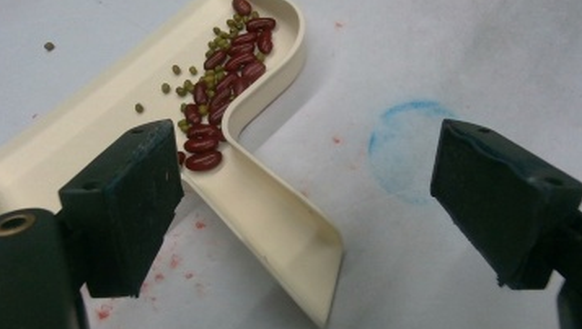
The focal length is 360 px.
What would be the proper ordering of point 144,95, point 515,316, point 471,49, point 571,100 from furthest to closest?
point 144,95
point 471,49
point 571,100
point 515,316

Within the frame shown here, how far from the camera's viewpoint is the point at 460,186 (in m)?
0.090

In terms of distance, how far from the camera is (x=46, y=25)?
245 mm

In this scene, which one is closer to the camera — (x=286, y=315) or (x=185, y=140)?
(x=286, y=315)

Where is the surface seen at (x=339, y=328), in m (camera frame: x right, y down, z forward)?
(0.017, 0.056, 0.121)

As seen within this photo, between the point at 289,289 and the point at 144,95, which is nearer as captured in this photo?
the point at 289,289

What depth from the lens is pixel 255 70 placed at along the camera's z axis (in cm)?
17.9

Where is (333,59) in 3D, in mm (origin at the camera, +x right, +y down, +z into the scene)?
(21, -53, 178)

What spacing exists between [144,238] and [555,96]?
163 millimetres

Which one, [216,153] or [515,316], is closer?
[515,316]

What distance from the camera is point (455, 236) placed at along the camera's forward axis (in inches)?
5.02

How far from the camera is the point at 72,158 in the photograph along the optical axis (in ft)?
0.590

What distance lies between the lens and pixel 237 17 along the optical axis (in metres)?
0.200

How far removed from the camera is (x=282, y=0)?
7.06 inches

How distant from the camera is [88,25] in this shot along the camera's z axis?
0.235m

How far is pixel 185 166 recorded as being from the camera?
0.164 meters

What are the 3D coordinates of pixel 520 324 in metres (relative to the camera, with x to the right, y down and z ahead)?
(0.073, 0.051, 0.111)

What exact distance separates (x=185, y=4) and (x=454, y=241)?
0.206 meters

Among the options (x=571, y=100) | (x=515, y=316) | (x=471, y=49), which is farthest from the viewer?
(x=471, y=49)

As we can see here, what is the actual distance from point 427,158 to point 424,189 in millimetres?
14

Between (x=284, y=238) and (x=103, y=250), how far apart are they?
0.252 feet
